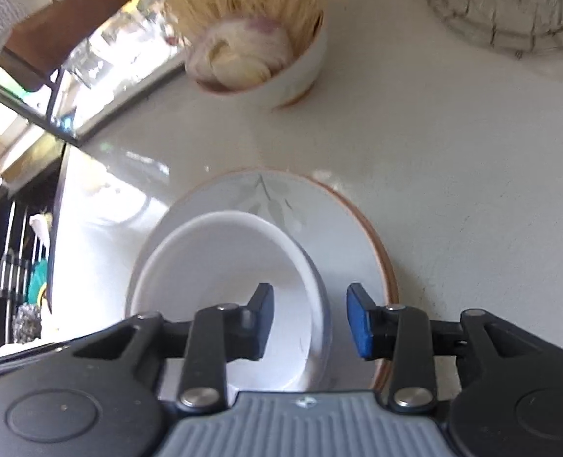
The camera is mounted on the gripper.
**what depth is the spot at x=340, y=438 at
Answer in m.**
I'd say 0.048 meters.

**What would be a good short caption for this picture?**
Robot gripper over kitchen crockery

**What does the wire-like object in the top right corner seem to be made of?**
It seems to be made of metal wire.

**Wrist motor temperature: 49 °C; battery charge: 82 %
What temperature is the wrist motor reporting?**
49 °C

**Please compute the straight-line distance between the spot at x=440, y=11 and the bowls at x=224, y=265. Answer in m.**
approx 0.282 meters

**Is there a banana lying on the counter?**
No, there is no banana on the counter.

